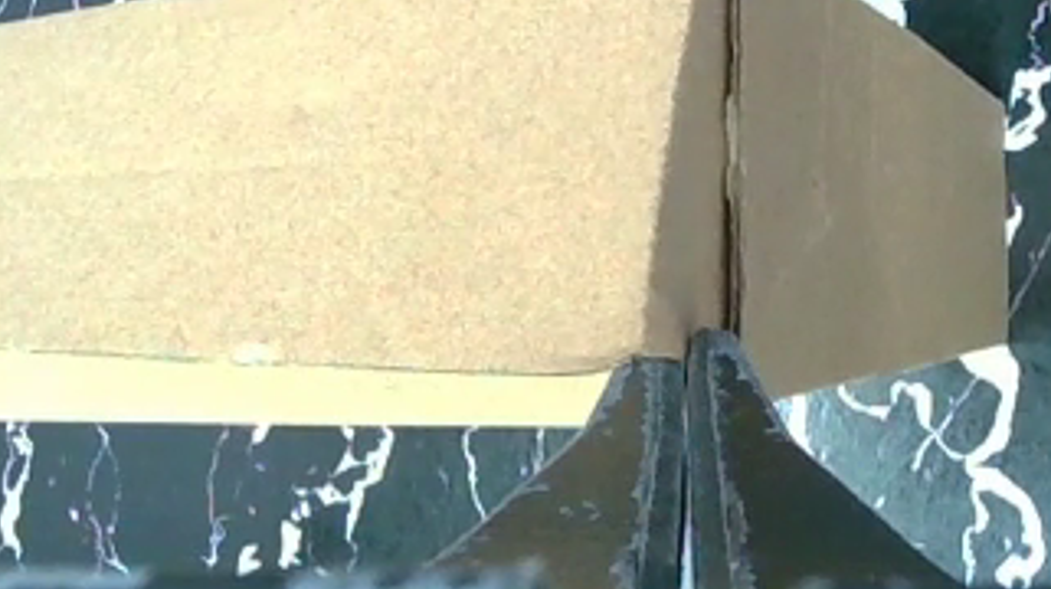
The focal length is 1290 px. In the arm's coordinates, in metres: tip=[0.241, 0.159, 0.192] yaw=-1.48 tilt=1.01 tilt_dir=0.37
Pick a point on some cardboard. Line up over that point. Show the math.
Cardboard: pixel (414, 188)
Spot straight below the gripper: (839, 343)
Gap right in the picture ≈ -0.029 m
Gap up in the picture ≈ 0.020 m
Picture right, in the arm's axes = (cos(yaw), sin(yaw)) = (cos(-1.48), sin(-1.48)) = (0.091, -0.996)
Picture up, in the arm's axes = (-sin(yaw), cos(yaw)) = (0.996, 0.091)
Move = gap right * picture right + gap up * picture up = -0.029 * (0.091, -0.996) + 0.020 * (0.996, 0.091) = (0.017, 0.031) m
Target = tip + move = (0.241, 0.159) + (0.017, 0.031) = (0.258, 0.190) m
Length of the move = sqrt(0.017^2 + 0.031^2) = 0.035 m
Lined up before the move (within 0.02 m)? 0.035 >= 0.02, so no
